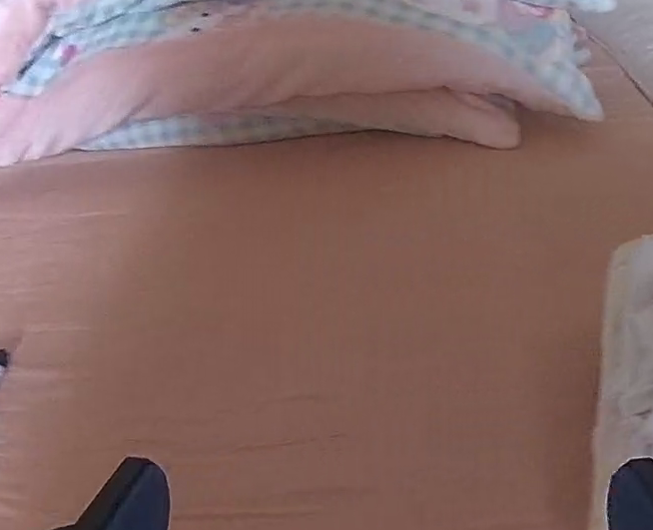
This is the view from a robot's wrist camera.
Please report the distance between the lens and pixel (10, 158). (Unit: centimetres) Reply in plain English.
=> From where the picture was taken, pixel (10, 158) is about 77.7 centimetres away.
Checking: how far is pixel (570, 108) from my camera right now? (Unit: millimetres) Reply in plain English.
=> Pixel (570, 108) lies at roughly 651 millimetres from the camera.
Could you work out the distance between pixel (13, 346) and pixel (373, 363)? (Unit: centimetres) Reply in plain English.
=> Measured point to point, pixel (13, 346) and pixel (373, 363) are 37.0 centimetres apart.
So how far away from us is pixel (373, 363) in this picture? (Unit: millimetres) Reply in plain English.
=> From where the picture was taken, pixel (373, 363) is about 463 millimetres away.
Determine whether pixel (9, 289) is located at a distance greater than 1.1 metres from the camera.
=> no
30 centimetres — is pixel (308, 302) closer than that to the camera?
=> no
